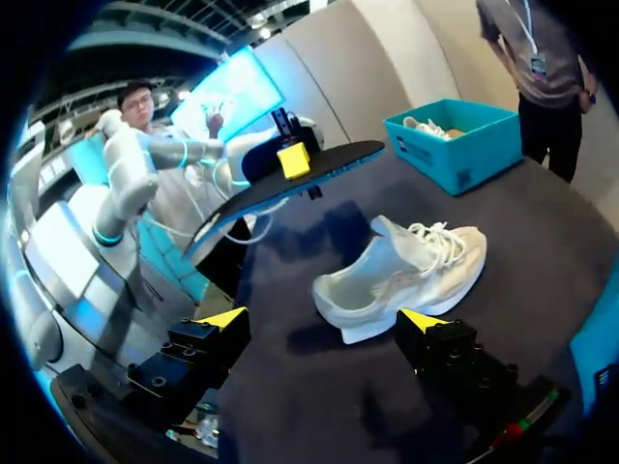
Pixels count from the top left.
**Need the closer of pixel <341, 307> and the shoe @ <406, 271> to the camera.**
the shoe @ <406, 271>

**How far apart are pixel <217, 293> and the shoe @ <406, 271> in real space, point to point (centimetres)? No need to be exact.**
236 centimeters

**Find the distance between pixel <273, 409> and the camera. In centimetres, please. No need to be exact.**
26 centimeters

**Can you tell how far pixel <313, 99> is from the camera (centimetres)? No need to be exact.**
154 centimeters

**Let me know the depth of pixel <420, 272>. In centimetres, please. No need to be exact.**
22 centimeters

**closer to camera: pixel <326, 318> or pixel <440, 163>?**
pixel <326, 318>

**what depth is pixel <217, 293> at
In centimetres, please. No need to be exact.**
208 centimeters

